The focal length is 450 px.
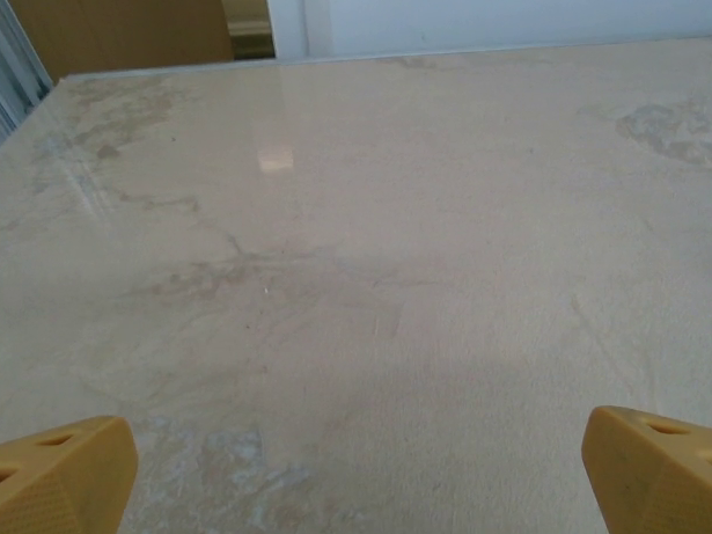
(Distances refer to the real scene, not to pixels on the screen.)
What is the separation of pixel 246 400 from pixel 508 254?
146mm

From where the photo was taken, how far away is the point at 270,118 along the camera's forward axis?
1.120 feet

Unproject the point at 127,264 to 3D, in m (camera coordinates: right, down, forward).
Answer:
(-0.123, -0.001, 0.241)

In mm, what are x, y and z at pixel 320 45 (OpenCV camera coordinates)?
(-40, -246, 499)

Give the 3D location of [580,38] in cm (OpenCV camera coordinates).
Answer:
(24.7, -25.1, 49.3)

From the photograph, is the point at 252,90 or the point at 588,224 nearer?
the point at 588,224

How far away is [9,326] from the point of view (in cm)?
21.7

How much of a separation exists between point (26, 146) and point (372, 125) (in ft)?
0.86

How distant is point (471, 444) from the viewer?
0.549ft

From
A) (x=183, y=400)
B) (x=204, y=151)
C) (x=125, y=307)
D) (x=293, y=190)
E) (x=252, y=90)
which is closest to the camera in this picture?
(x=183, y=400)

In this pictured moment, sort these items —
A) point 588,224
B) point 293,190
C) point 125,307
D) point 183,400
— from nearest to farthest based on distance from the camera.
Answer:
point 183,400
point 125,307
point 588,224
point 293,190

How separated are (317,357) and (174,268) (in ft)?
0.32

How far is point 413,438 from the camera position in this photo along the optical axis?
0.17m

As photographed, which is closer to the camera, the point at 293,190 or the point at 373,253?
the point at 373,253

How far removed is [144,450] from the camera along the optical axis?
0.17 metres

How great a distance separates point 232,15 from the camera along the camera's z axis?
18.67 inches

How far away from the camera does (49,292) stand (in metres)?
0.23

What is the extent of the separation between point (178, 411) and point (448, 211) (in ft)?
0.56

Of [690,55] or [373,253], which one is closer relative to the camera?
[373,253]

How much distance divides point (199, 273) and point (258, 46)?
36.7cm

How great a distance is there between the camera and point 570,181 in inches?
10.67

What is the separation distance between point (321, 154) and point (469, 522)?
23.2cm

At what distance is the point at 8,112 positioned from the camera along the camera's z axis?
408 mm
